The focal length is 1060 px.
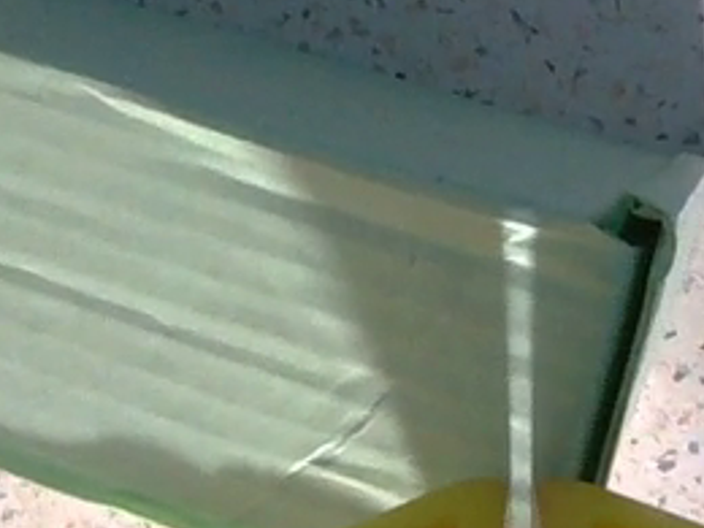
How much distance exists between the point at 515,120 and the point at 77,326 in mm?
98

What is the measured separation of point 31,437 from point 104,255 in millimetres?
20

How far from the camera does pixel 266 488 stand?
100 millimetres

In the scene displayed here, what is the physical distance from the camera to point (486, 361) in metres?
0.091

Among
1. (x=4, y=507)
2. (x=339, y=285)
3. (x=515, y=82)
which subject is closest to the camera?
(x=339, y=285)

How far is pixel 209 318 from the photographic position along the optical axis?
0.324 ft

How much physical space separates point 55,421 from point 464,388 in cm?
4.0

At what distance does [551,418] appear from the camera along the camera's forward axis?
0.294 feet

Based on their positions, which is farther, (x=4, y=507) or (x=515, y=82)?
(x=4, y=507)

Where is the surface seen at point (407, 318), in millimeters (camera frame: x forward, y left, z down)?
(93, -5, 5)

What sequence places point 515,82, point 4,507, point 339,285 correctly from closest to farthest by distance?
point 339,285
point 515,82
point 4,507

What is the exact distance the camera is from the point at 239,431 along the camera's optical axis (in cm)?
10.0

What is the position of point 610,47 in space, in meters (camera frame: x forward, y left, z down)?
(0.185, -0.047, -0.039)

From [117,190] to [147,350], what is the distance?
0.015 m

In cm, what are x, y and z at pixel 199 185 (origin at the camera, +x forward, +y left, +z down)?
(9.7, 1.3, -0.7)

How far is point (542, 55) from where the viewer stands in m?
0.189

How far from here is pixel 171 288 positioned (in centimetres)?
9.9

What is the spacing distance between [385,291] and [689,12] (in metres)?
0.113

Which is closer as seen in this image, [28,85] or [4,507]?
[28,85]

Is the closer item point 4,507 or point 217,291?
point 217,291

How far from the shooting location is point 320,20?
204 mm

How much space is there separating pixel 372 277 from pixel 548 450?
21mm

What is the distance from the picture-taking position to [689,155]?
7.15 inches
